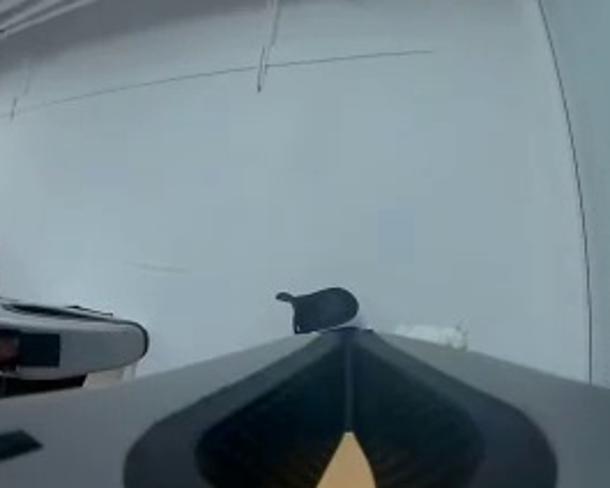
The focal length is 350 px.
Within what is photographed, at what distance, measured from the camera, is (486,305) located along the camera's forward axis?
4.196 feet

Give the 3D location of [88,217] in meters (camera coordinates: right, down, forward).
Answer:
(-1.332, -0.114, 2.011)

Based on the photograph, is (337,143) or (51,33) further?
(51,33)

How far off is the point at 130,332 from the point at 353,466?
2.073 ft

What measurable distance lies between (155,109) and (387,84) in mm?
1380

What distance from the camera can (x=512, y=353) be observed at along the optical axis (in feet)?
4.031

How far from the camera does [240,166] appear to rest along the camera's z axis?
5.567ft

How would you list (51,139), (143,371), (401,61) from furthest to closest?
(51,139) > (143,371) > (401,61)

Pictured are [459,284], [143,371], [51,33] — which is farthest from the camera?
[51,33]

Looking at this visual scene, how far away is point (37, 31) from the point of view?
8.622ft

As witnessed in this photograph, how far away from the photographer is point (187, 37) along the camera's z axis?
6.321 feet

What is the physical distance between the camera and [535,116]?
48.52 inches

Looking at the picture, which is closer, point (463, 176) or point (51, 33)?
point (463, 176)

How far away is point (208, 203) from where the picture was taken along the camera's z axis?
5.698 feet

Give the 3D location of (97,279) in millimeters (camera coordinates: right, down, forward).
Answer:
(-1201, 244, 1946)

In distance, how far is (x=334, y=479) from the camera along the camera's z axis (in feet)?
2.017

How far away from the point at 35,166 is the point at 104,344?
286.5cm

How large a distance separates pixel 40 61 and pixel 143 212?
2.149 meters

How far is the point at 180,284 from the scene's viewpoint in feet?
5.760

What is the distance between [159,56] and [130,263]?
1.306 metres

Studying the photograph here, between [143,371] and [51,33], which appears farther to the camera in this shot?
[51,33]

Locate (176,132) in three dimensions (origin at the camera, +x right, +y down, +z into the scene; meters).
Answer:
(-0.740, -0.602, 1.853)

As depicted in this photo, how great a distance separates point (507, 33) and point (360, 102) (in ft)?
2.698
